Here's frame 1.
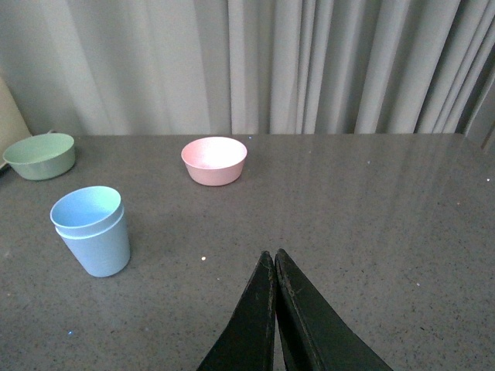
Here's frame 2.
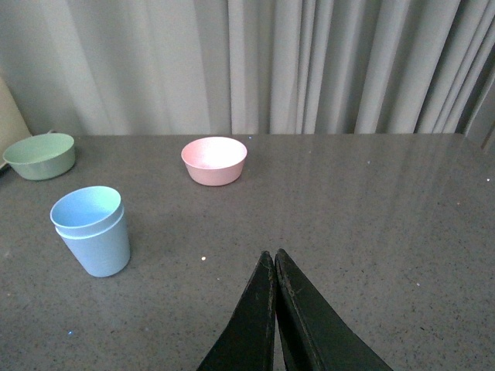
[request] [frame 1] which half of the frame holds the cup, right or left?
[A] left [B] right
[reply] A
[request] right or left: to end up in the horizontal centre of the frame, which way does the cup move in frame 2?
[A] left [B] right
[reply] B
